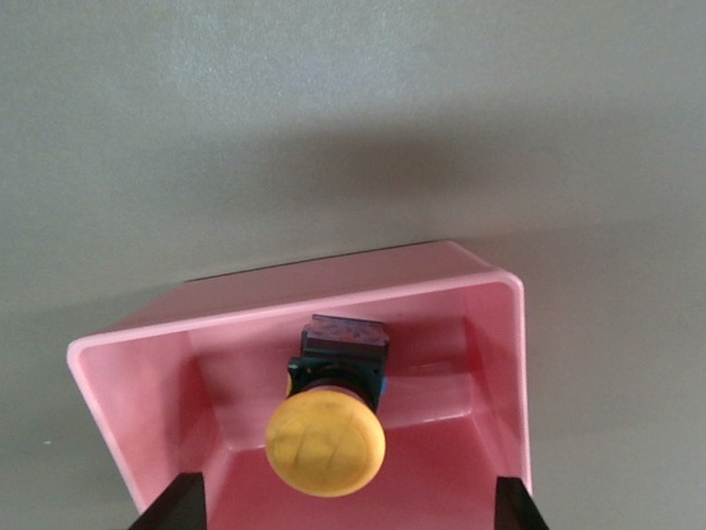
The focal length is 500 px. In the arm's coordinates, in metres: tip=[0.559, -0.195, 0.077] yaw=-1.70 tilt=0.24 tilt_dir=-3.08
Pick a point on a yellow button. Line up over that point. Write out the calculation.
Yellow button: pixel (323, 433)
Spot straight below the gripper: (355, 488)
Error right in the image: about -0.009 m
Error up in the image: about 0.022 m
Image right, in the arm's axes = (cos(yaw), sin(yaw)) = (cos(-1.70), sin(-1.70)) = (-0.129, -0.992)
Image up, in the arm's axes = (-sin(yaw), cos(yaw)) = (0.992, -0.129)
Move = error right * image right + error up * image up = -0.009 * (-0.129, -0.992) + 0.022 * (0.992, -0.129) = (0.023, 0.006) m
Target = tip + move = (0.559, -0.195) + (0.023, 0.006) = (0.582, -0.189) m
Length of the move = sqrt(0.023^2 + 0.006^2) = 0.024 m
Lined up already (within 0.02 m)? 0.024 >= 0.02, so no
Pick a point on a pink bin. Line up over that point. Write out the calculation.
Pink bin: pixel (181, 382)
Spot straight below the gripper: (355, 488)
Error right in the image: about -0.075 m
Error up in the image: about 0.009 m
Image right, in the arm's axes = (cos(yaw), sin(yaw)) = (cos(-1.70), sin(-1.70)) = (-0.129, -0.992)
Image up, in the arm's axes = (-sin(yaw), cos(yaw)) = (0.992, -0.129)
Move = error right * image right + error up * image up = -0.075 * (-0.129, -0.992) + 0.009 * (0.992, -0.129) = (0.019, 0.073) m
Target = tip + move = (0.559, -0.195) + (0.019, 0.073) = (0.578, -0.122) m
Length of the move = sqrt(0.019^2 + 0.073^2) = 0.075 m
Lined up already (within 0.02 m)? 0.075 >= 0.02, so no
